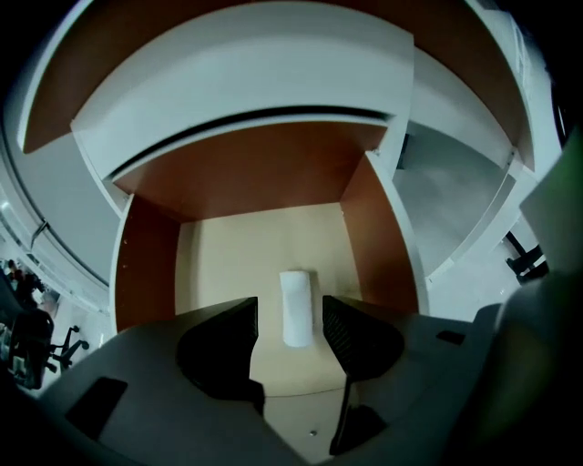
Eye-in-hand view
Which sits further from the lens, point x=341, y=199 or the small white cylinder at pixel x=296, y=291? Point x=341, y=199
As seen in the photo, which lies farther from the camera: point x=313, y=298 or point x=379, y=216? Point x=313, y=298
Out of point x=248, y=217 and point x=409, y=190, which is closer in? Point x=248, y=217
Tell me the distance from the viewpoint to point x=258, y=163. 129 mm
